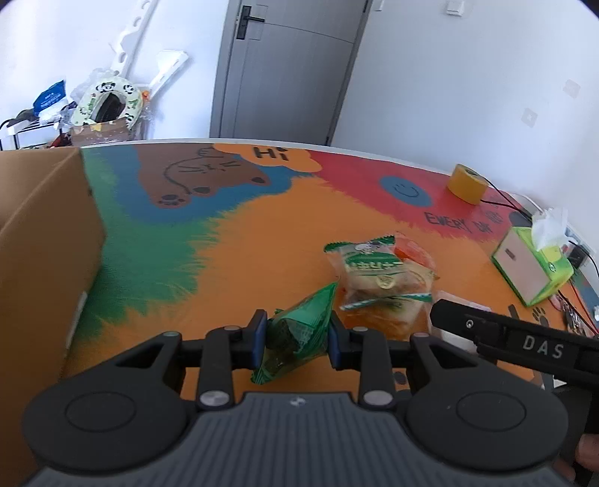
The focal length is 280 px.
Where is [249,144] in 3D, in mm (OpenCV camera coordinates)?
(-75, -165, 409)

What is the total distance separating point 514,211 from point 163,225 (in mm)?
717

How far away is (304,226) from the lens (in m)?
0.282

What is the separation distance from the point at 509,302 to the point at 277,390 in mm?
295

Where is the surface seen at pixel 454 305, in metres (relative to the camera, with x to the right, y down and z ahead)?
(0.096, 0.033, 0.150)

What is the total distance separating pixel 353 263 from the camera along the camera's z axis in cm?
20.0

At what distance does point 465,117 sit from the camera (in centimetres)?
81.9

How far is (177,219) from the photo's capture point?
0.819 feet

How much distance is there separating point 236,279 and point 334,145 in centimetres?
182.9

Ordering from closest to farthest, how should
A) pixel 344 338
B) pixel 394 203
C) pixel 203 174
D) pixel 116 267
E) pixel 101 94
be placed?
pixel 344 338
pixel 116 267
pixel 203 174
pixel 394 203
pixel 101 94

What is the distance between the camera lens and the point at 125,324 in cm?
16.0

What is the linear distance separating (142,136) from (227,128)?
0.560m

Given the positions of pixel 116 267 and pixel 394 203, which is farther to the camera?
pixel 394 203

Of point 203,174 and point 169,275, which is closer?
point 169,275

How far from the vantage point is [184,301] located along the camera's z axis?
18.6cm

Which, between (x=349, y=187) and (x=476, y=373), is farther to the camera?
(x=349, y=187)

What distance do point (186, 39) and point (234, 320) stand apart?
5.610 ft

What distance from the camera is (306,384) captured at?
0.160m

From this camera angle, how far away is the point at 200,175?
12.41 inches

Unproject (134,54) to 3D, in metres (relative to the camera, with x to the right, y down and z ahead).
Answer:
(-0.940, -1.132, 1.101)

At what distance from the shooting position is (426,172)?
509mm

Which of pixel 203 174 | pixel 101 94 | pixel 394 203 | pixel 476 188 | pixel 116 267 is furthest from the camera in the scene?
pixel 101 94

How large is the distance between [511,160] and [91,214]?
1000 mm
